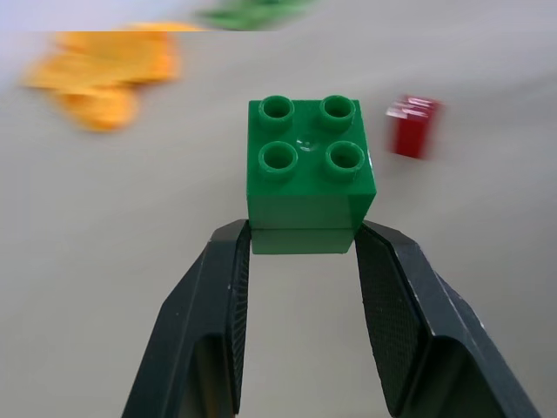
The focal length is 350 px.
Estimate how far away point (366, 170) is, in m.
0.09
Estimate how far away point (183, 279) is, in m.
0.07
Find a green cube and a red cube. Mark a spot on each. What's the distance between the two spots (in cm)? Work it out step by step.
Green cube: at (310, 173), depth ≈ 8.7 cm
Red cube: at (412, 113), depth ≈ 26.1 cm
Gap across the image ≈ 11.4 cm
Depth gap = 26.1 − 8.7 = 17.4 cm
Straight-line distance = √(gap across the image² + depth gap²) = √(11.4² + 17.4²) = 20.8 cm
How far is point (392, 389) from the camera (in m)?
0.07
